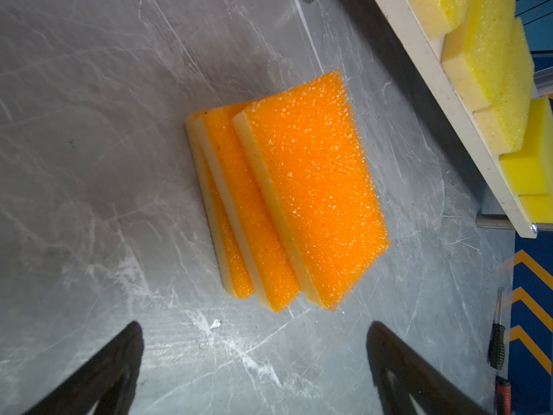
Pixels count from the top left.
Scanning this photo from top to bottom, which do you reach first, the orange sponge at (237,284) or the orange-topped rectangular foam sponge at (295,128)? The orange-topped rectangular foam sponge.
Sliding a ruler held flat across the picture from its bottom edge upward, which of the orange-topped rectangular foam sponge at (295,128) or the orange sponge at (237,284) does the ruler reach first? The orange sponge.
